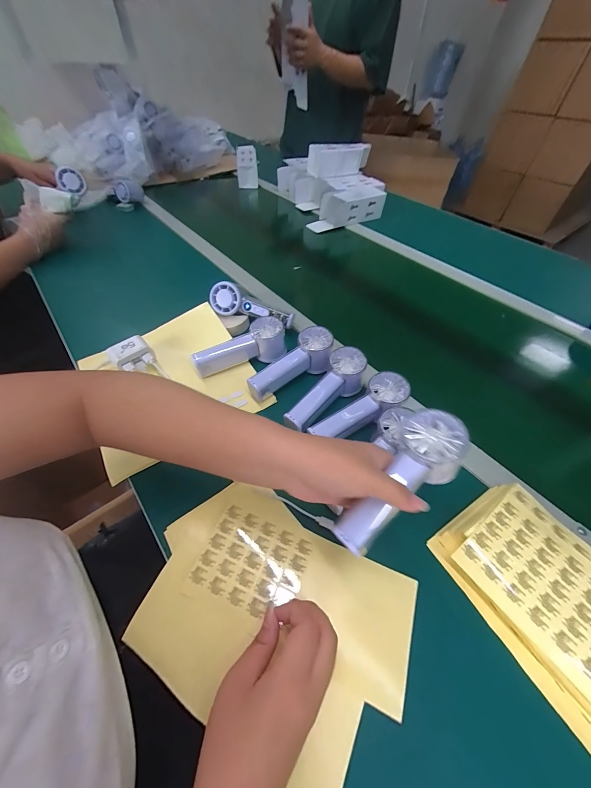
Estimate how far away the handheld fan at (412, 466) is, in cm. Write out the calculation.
Edges: (451, 413), (358, 556)
Physical size ≈ 16.0 cm
Size in the image = √((451 − 358)² + (556 − 413)²) = 171 px
Focal length ≈ 280 px
Distance = focal length × physical size ÷ size in the image = 280 × 16.0 ÷ 171 = 26.2 cm
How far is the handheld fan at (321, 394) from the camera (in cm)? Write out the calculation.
Edges: (361, 351), (300, 431)
Physical size ≈ 15.1 cm
Size in the image = √((361 − 300)² + (431 − 351)²) = 101 px
Distance = focal length × physical size ÷ size in the image = 280 × 15.1 ÷ 101 = 41.9 cm
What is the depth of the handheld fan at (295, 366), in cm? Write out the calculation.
Edges: (256, 400), (331, 333)
Physical size ≈ 16.0 cm
Size in the image = √((331 − 256)² + (400 − 333)²) = 101 px
Distance = focal length × physical size ÷ size in the image = 280 × 16.0 ÷ 101 = 44.4 cm
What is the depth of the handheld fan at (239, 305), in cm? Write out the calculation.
Edges: (208, 299), (293, 315)
Physical size ≈ 16.1 cm
Size in the image = √((293 − 208)² + (315 − 299)²) = 86 px
Distance = focal length × physical size ÷ size in the image = 280 × 16.1 ÷ 86 = 52.4 cm
